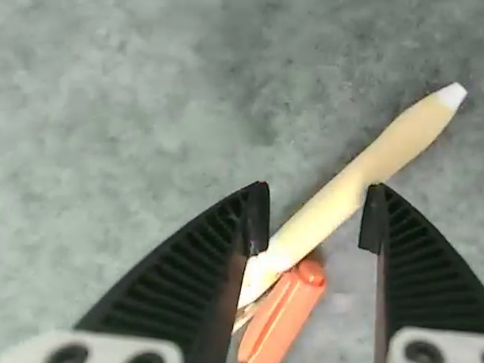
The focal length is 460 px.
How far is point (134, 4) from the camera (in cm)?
13.6
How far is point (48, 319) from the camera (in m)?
0.175
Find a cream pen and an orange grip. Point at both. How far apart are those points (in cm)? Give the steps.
Cream pen: at (381, 154), depth ≈ 12.9 cm
Orange grip: at (279, 312), depth ≈ 14.6 cm
Difference across the image ≈ 6.0 cm
Depth difference = 14.6 − 12.9 = 1.7 cm
Total distance = √(difference across the image² + depth difference²) = √(6.0² + 1.7²) = 6.2 cm
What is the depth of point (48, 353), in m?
0.070
